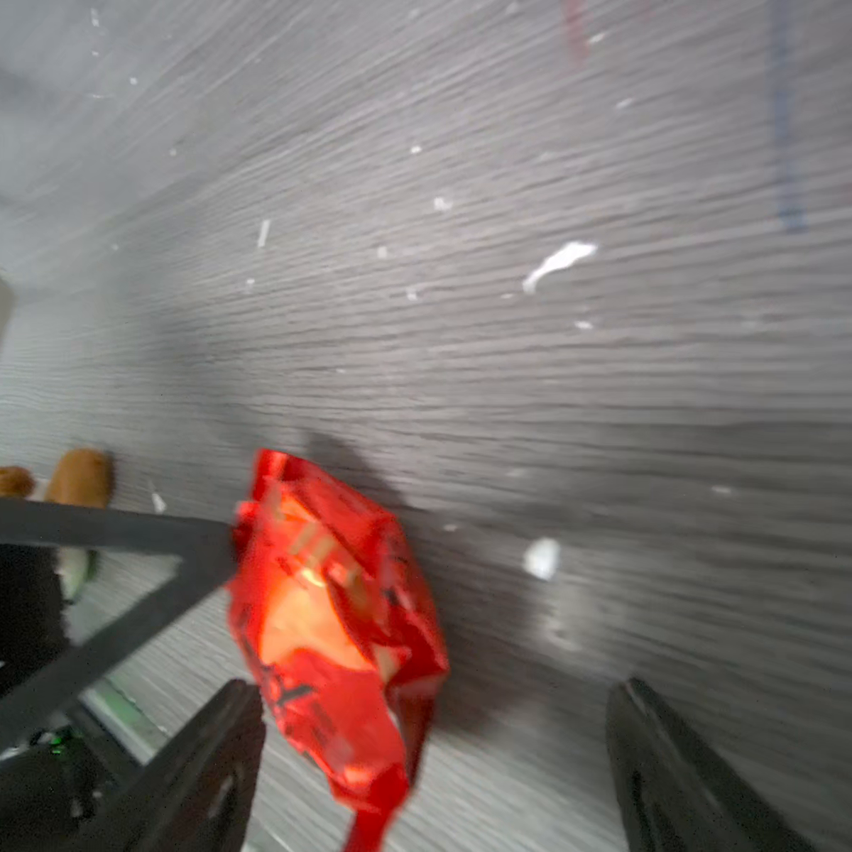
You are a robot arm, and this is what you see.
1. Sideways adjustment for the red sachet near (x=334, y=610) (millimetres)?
25 millimetres to the left
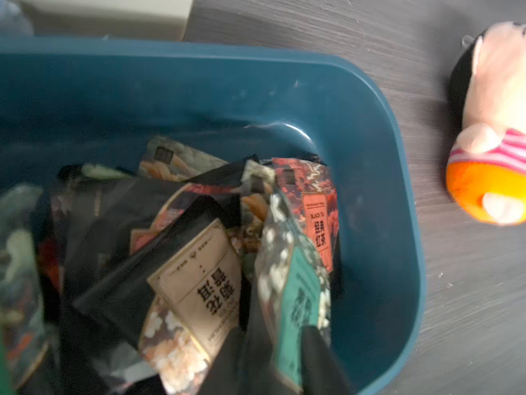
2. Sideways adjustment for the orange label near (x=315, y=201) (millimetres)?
29 millimetres to the right
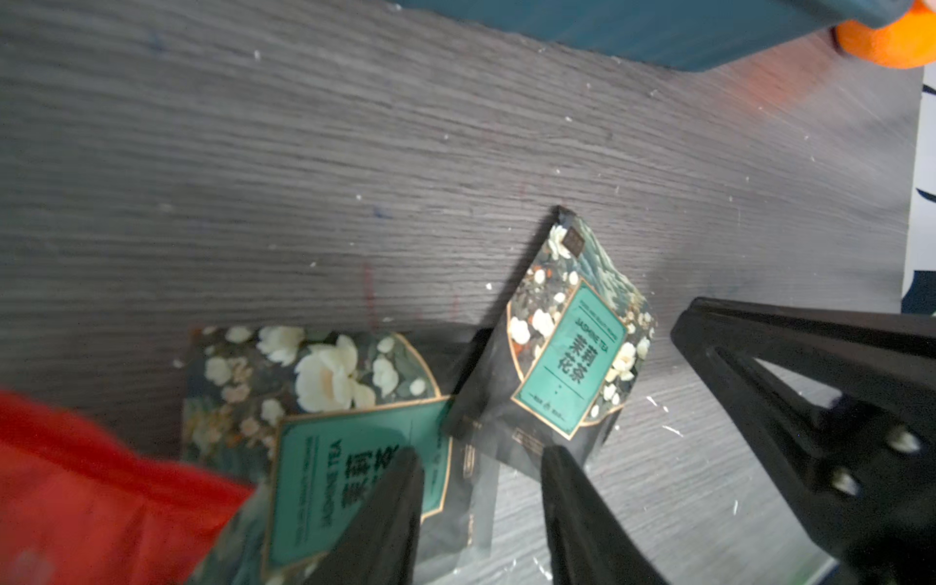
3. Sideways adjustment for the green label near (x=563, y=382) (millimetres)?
34 millimetres to the right
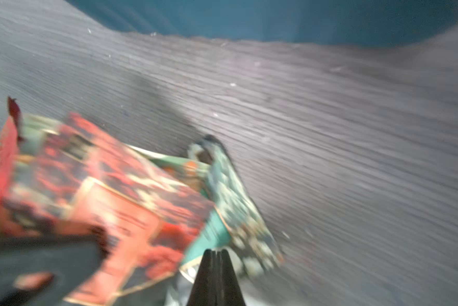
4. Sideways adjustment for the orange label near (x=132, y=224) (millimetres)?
42 millimetres to the left
